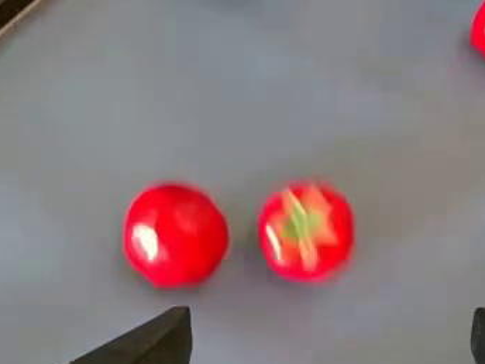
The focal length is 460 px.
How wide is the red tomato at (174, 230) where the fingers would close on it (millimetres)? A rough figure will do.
roughly 68 millimeters
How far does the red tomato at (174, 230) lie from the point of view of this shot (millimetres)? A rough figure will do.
Roughly 285 millimeters from the viewpoint.
